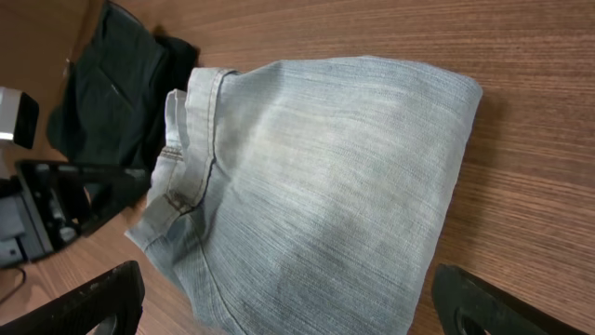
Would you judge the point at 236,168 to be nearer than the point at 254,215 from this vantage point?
No

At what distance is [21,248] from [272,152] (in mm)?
181

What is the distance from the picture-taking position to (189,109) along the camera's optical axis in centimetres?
26.2

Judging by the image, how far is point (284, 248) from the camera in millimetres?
211

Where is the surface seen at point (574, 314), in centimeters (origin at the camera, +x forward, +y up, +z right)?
(16.2, -8.0, 15.1)

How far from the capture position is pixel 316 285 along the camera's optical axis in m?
0.200

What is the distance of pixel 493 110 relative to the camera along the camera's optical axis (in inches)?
7.98

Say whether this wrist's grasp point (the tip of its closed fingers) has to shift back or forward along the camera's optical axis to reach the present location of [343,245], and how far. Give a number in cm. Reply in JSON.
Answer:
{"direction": "forward", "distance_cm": 9.9}

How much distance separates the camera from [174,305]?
336 mm

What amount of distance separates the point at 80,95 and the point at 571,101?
1.894 ft

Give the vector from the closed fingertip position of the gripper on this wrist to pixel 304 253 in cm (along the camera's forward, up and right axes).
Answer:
(11.0, -2.4, 0.7)

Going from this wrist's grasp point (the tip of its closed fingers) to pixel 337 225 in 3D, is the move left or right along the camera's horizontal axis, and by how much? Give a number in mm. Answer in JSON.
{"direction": "right", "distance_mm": 28}

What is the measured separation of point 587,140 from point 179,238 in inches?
11.77

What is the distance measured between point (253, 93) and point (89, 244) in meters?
0.409

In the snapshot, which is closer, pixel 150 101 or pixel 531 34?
pixel 531 34

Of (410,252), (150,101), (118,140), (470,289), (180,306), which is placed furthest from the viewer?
(118,140)

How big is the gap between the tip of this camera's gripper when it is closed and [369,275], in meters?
0.110

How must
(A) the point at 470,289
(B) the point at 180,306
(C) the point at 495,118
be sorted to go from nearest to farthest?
(A) the point at 470,289
(C) the point at 495,118
(B) the point at 180,306

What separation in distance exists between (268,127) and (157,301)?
25.9cm

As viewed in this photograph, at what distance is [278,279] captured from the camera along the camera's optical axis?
210mm

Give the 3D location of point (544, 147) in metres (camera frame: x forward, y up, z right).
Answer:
(0.183, 0.012, 0.153)

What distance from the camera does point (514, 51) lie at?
0.663 feet

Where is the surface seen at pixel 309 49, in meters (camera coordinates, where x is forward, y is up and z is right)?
(0.302, 0.117, 0.015)

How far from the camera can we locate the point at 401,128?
0.186 metres

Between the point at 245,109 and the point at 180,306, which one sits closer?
the point at 245,109

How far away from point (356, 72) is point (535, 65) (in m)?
0.115

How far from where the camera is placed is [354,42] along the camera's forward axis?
0.275 m
